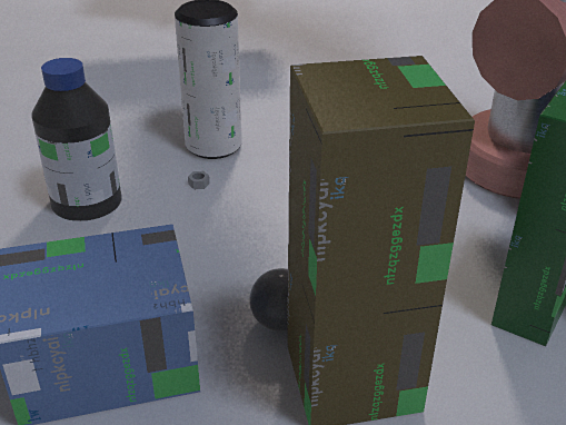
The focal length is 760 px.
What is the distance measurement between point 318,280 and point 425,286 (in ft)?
0.198

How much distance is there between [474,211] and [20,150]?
16.36 inches

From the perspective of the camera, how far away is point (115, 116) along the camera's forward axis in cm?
76.5

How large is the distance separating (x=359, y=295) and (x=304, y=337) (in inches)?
2.33

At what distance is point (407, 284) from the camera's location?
394 millimetres

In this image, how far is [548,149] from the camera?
434 millimetres

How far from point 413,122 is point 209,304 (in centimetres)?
25.4

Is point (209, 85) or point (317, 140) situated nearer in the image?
point (317, 140)

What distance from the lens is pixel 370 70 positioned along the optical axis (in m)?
0.382

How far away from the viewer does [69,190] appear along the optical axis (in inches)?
23.79

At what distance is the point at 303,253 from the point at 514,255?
0.157m

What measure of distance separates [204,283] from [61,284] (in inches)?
5.15

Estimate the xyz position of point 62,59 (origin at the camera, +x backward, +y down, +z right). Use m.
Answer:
(-0.583, -0.116, -0.167)

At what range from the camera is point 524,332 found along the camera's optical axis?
510 mm

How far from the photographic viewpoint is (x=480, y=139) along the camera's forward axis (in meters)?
0.664

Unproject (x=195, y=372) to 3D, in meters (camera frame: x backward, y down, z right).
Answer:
(-0.463, 0.098, -0.054)

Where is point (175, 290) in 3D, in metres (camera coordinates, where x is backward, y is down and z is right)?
(-0.446, 0.046, -0.063)

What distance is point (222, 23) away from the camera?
62.6cm

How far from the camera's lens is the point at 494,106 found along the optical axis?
25.75 inches
